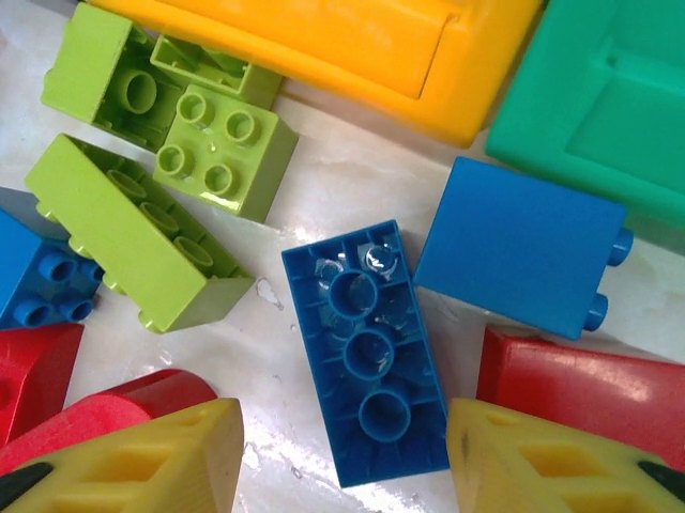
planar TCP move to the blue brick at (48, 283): 9.1 cm left / 1.0 cm up
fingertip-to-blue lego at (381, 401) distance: 2.7 cm
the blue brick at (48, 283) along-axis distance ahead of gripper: 4.5 cm
